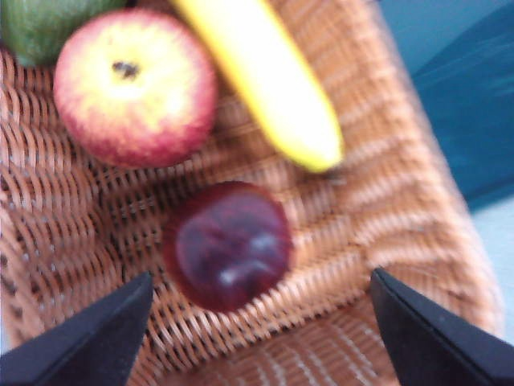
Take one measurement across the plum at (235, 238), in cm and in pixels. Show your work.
True span ≈ 5.8 cm
Edges: (174, 281), (282, 207)
Apparent span = √((282 − 174)² + (281 − 207)²) = 131 px
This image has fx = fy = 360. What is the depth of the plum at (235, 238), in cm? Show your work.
Depth = focal length × true span ÷ apparent span = 360 × 5.8 ÷ 131 = 15.9 cm
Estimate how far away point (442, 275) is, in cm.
17.4
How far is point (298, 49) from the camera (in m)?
0.212
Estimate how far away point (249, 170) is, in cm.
21.5
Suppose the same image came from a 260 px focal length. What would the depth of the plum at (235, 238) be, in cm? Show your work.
Depth = focal length × true span ÷ apparent span = 260 × 5.8 ÷ 131 = 11.5 cm
